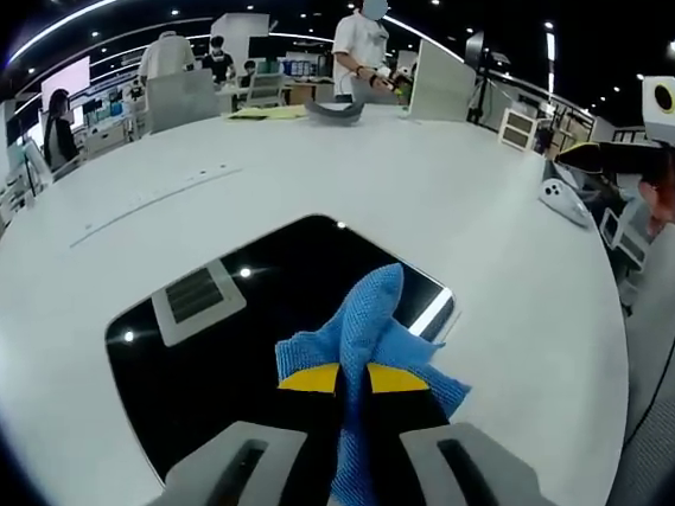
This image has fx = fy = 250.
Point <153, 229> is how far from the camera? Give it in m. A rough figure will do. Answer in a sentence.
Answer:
It's 0.22m away.
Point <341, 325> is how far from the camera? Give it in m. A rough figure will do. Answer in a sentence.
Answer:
It's 0.12m away.
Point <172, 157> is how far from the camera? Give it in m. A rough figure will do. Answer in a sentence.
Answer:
It's 0.40m away.
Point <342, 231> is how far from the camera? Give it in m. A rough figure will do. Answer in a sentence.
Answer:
It's 0.23m away.
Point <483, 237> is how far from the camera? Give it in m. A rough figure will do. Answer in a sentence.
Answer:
It's 0.25m away.
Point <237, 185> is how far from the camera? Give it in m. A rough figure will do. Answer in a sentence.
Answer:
It's 0.30m away.
